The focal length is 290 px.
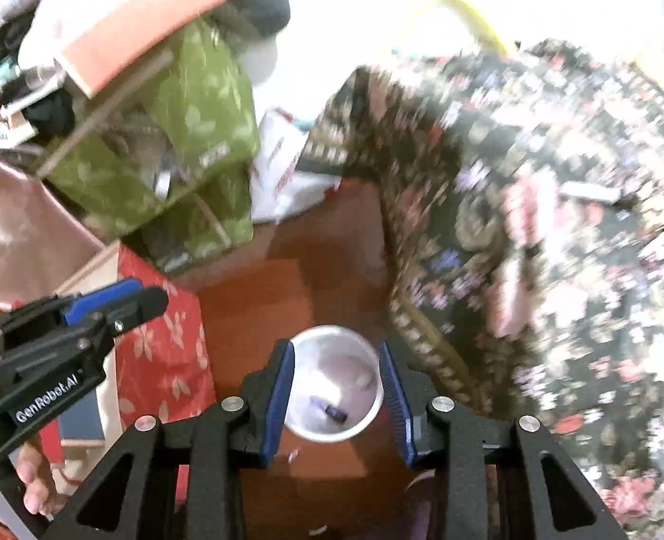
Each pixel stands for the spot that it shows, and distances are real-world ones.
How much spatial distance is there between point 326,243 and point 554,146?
2.127ft

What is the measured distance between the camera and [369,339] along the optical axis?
0.651 m

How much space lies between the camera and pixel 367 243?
767 millimetres

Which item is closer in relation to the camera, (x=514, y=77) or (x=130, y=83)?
(x=514, y=77)

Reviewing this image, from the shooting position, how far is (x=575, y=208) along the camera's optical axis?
0.164 m

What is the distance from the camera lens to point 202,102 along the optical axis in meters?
0.389

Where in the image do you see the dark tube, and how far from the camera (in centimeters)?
(335, 413), 55.1 centimeters

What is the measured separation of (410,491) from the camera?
0.426 m

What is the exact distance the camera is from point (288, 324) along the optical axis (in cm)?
70.3

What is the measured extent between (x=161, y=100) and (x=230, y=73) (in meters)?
0.145

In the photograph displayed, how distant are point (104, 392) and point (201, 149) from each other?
462 mm

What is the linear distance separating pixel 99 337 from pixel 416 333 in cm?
26.5

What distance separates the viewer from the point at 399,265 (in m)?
0.327

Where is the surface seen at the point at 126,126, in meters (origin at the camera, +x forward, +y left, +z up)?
(0.358, 0.343, 0.242)

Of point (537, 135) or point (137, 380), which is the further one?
point (137, 380)

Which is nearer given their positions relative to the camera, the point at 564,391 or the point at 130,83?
the point at 564,391

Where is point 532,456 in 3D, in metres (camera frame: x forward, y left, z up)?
(0.050, -0.051, -0.047)

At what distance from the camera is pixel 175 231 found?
71.1 cm

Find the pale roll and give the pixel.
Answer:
[366, 380]
